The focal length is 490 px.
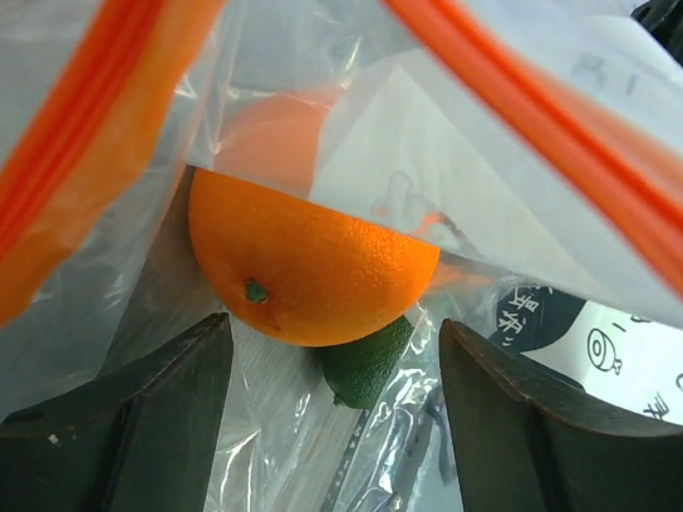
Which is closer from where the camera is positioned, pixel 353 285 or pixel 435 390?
pixel 353 285

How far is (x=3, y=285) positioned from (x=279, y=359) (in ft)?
0.369

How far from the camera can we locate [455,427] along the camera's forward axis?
0.418 ft

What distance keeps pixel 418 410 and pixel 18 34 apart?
312 millimetres

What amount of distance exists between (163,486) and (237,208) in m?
0.073

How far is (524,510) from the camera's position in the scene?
81 millimetres

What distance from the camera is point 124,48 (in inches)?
5.24

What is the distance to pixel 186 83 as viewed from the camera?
0.154 meters

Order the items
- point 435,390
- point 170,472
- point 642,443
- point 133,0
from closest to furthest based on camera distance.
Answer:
point 642,443 < point 170,472 < point 133,0 < point 435,390

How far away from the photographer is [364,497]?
10.94 inches

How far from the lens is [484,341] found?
121 mm

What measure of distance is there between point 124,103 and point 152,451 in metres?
0.094

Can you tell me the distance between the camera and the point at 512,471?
86 millimetres

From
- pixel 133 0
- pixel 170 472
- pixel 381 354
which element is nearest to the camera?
pixel 170 472

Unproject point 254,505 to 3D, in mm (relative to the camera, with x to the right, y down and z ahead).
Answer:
(-34, 98, 189)

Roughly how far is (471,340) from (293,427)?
0.118 meters

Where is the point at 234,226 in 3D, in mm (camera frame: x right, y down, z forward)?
(-30, -8, 137)

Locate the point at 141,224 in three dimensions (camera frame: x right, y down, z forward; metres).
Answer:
(-0.057, -0.009, 0.140)

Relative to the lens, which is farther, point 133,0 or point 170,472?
point 133,0

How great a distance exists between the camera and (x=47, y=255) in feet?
0.381

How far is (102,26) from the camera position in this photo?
0.417 feet

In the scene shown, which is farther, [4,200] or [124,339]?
[124,339]

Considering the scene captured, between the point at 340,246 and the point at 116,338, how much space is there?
0.066m
